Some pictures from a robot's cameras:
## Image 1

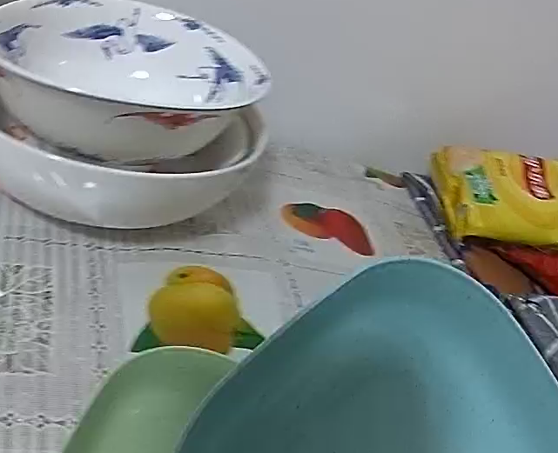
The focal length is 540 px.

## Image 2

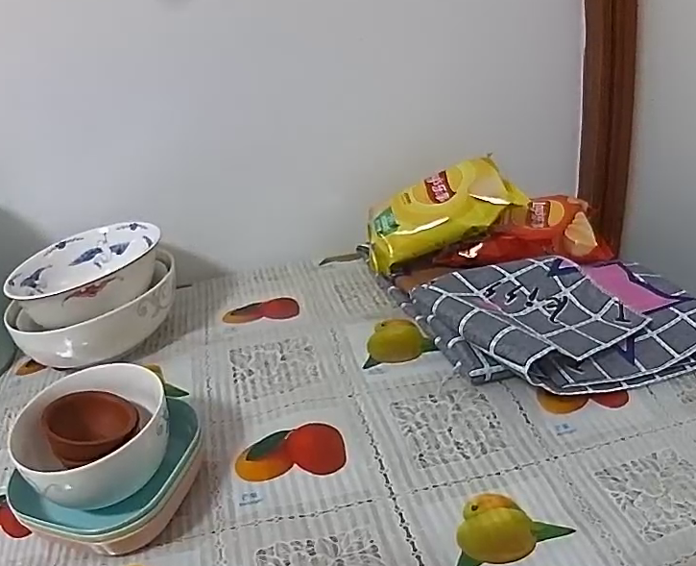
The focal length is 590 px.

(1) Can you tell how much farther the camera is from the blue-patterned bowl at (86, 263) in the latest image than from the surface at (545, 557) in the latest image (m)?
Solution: About 0.339 meters
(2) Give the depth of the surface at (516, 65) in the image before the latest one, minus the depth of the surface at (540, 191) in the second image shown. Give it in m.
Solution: -0.286 meters
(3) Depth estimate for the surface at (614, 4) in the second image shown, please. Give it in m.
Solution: About 0.686 meters
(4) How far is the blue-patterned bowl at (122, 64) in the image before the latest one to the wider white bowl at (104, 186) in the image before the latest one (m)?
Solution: About 0.164 meters
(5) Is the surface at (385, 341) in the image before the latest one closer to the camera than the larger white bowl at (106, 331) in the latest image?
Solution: Yep
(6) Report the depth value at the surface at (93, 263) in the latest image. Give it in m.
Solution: About 0.662 meters
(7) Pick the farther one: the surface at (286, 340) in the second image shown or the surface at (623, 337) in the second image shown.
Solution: The surface at (286, 340) in the second image shown
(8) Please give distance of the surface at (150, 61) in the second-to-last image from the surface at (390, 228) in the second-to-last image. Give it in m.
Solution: About 0.243 meters
